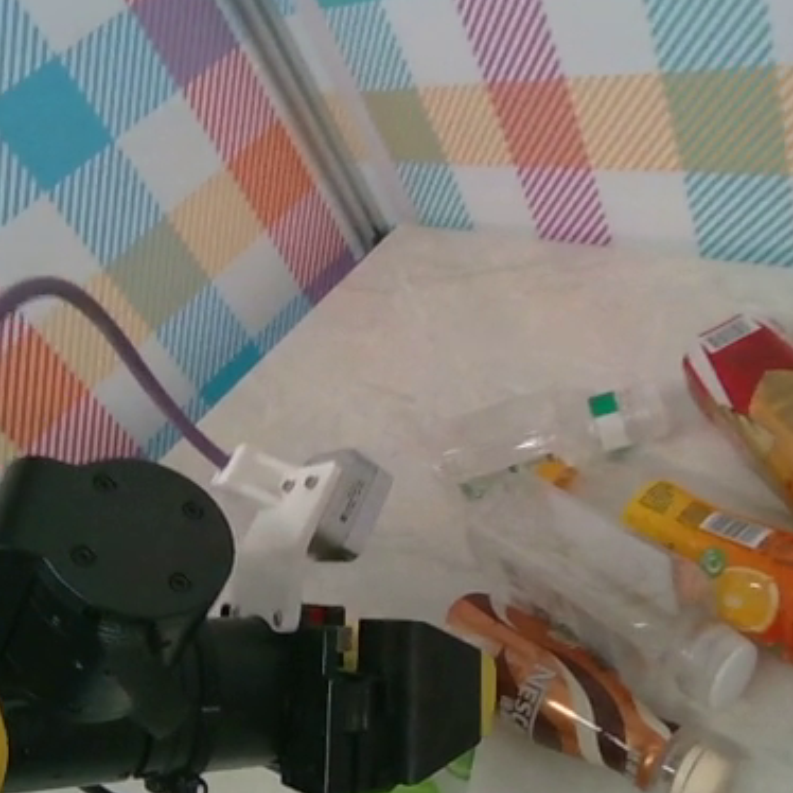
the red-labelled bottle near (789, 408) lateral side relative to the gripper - right
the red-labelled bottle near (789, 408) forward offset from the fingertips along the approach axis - 36 cm
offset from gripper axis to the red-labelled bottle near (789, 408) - right 22 cm; down 14 cm
